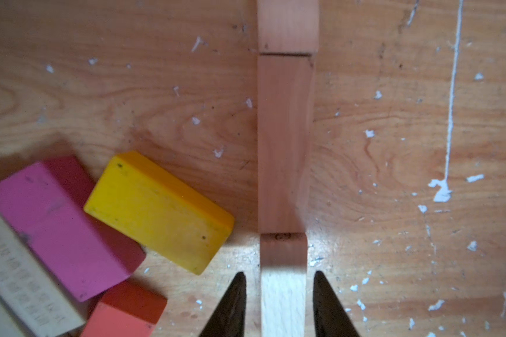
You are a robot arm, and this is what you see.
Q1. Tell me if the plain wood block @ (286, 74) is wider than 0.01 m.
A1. yes

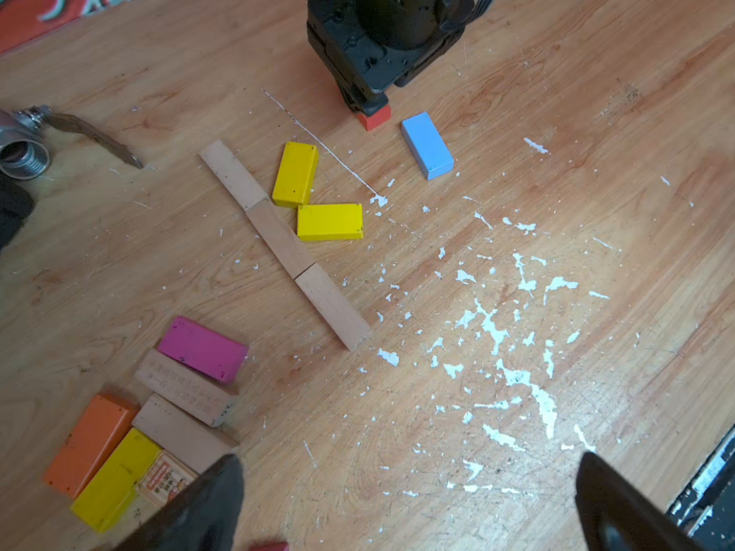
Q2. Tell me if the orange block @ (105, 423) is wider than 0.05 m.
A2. no

